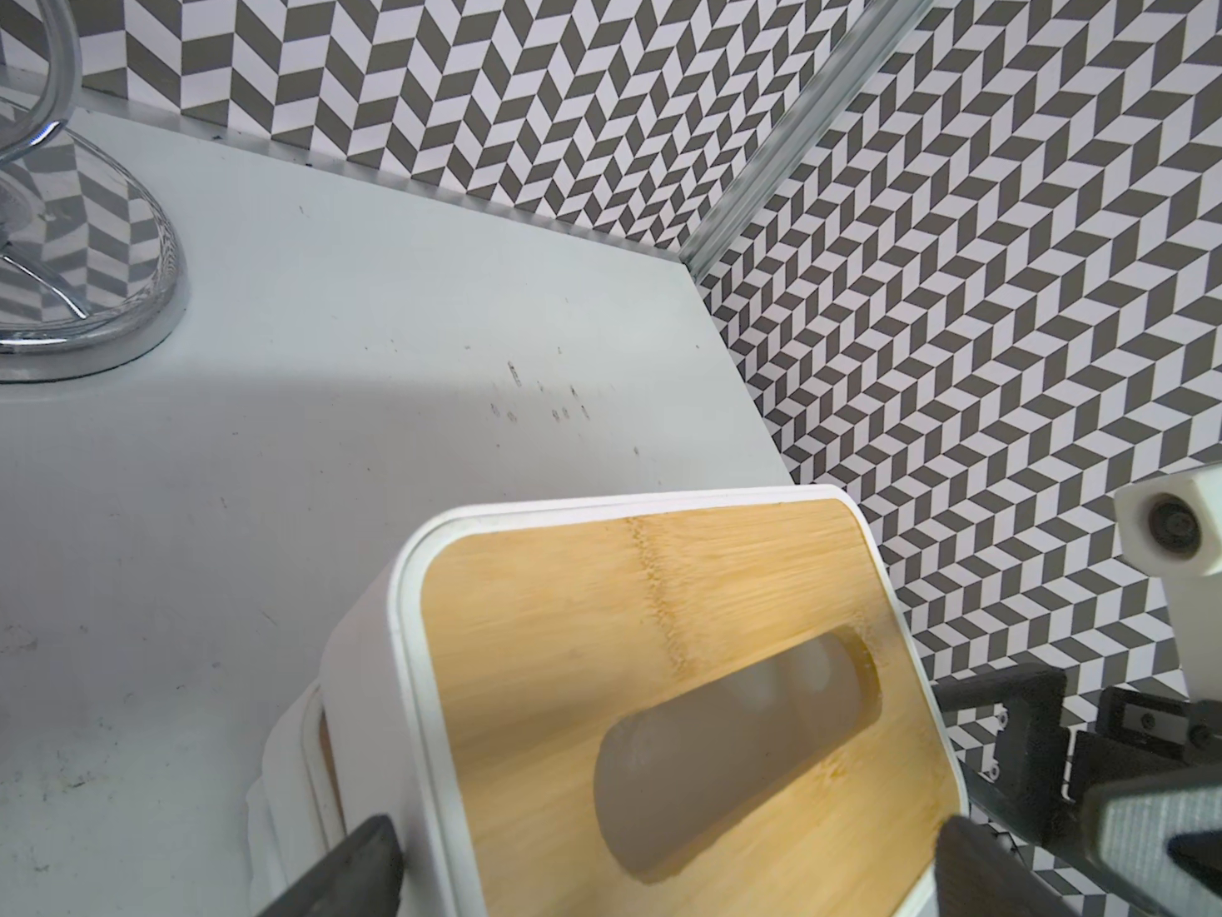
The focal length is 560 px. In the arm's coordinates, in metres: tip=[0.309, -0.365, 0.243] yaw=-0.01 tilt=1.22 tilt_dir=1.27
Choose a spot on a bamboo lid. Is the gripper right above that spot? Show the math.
Bamboo lid: at (574, 604)
Going straight down, the gripper lands at: (573, 834)
Error right in the image ≈ -0.005 m
Error up in the image ≈ 0.042 m
Image right, in the arm's axes = (cos(yaw), sin(yaw)) = (cos(-0.01), sin(-0.01)) = (1.000, -0.010)
Image up, in the arm's axes = (-sin(yaw), cos(yaw)) = (0.010, 1.000)
Move = error right × image right + error up × image up = -0.005 × (1.000, -0.010) + 0.042 × (0.010, 1.000) = (-0.005, 0.042) m
New position = tip + move = (0.309, -0.365) + (-0.005, 0.042) = (0.304, -0.323) m
Distance to move = √((-0.005)² + 0.042²) = 0.042 m
Lined up (within 0.02 m)? 0.042 ≥ 0.02, so no
